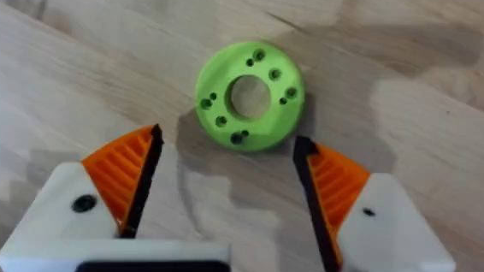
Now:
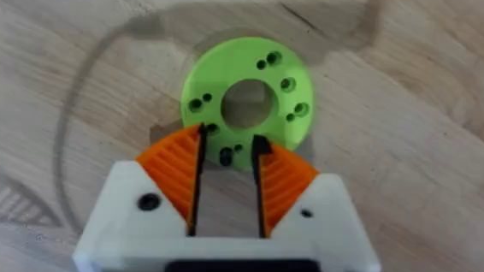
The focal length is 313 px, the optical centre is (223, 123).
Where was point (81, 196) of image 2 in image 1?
hidden
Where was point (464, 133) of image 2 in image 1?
[471, 110]
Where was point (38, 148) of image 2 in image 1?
[102, 140]
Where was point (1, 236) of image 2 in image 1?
hidden
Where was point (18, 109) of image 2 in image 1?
[89, 113]
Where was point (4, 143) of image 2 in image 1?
[82, 137]
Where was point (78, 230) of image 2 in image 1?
hidden
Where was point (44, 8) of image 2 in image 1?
[101, 41]
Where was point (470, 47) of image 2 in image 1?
[460, 24]
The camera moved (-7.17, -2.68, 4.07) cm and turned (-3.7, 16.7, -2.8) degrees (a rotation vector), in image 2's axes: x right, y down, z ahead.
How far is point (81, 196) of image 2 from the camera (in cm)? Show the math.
Same point in image 1: hidden, so can't triangulate
Depth ≈ 22.7 cm
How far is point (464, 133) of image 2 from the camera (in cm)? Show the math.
Same point in image 1: (471, 110)
Lens distortion: small
Corrected for the turn = (471, 110) rotated by (3.7, -16.7, 2.8) degrees = (349, 101)
Disparity in x = 349 − 464 = -115 px
Pixels from centre = 349 − 223 = 126 px
Depth = (focal length × move right − pixels from centre × move ahead) / disparity = (313 × (-7.17) − 126 × 4.07) / (-115) = (-2244.21 − 512.82) / (-115) = -2757.03 / (-115) = 24.0 cm
